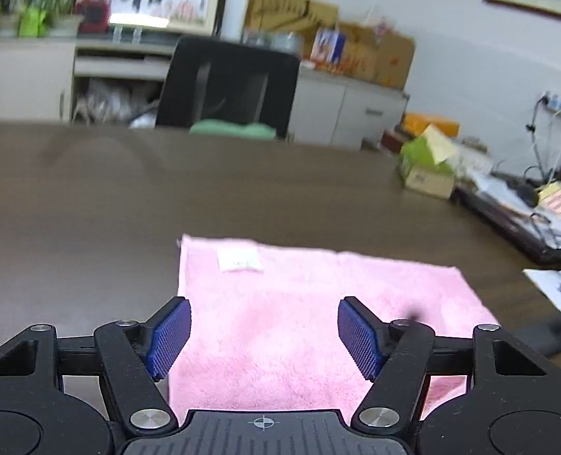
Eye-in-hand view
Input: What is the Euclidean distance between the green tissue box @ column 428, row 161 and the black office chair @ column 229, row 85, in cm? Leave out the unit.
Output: 78.0
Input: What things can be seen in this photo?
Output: A pink cloth on a brown table, a black chair, cardboard boxes, white cabinets, some clutter and a black gripper with blue pads.
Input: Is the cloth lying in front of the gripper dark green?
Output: No, it is pink.
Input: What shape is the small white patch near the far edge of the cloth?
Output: Roughly rectangular
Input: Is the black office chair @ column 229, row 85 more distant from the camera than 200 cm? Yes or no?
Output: no
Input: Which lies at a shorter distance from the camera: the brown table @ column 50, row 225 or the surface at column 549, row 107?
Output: brown table @ column 50, row 225
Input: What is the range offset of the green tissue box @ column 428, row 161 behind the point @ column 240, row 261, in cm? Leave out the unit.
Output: 31.7
